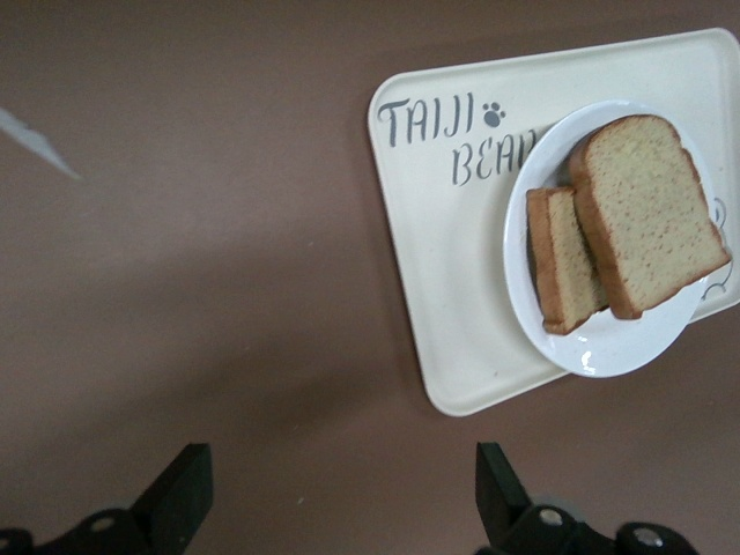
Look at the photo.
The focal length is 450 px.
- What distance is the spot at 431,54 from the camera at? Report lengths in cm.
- In this image, the depth of the spot at 431,54 is roughly 33.2 centimeters.
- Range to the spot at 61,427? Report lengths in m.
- The spot at 61,427 appears at a camera distance of 0.277 meters.
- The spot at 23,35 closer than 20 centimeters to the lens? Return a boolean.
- false
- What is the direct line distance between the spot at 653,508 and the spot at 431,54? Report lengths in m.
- Measured point to point, the spot at 653,508 and the spot at 431,54 are 0.483 meters apart.
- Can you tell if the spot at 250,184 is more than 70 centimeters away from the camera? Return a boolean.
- false
